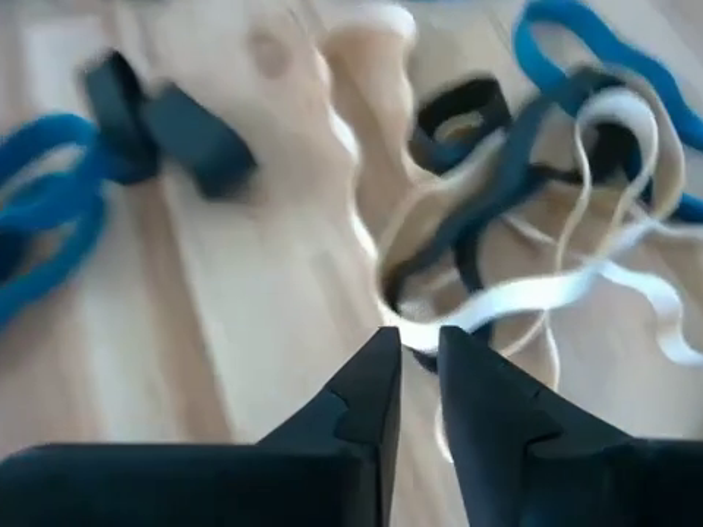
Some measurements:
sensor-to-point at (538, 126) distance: 17.3 cm
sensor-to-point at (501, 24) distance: 23.5 cm
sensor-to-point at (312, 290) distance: 19.1 cm
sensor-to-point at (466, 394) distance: 8.1 cm
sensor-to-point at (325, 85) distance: 22.5 cm
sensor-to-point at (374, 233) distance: 19.8 cm
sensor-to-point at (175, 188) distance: 20.9 cm
